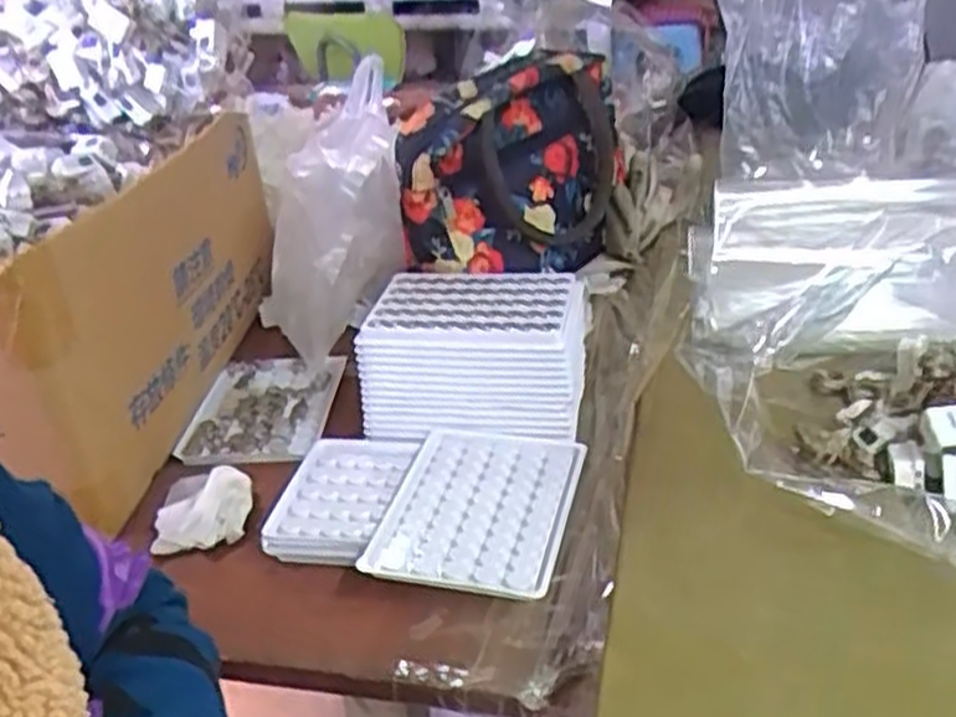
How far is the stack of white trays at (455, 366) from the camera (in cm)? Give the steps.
Endpoints: (355, 356), (586, 356)
Actual size ~ 14.4 cm
Size in the image = 586 - 355 = 231 px
Focal length ~ 950 px
Depth = focal length * actual size / size in the image = 950 * 14.4 / 231 = 59.2 cm
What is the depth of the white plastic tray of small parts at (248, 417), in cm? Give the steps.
Endpoints: (173, 455), (346, 356)
Actual size ~ 13.7 cm
Size in the image = sqrt((346 - 173)**2 + (455 - 356)**2) = 199 px
Depth = focal length * actual size / size in the image = 950 * 13.7 / 199 = 65.4 cm
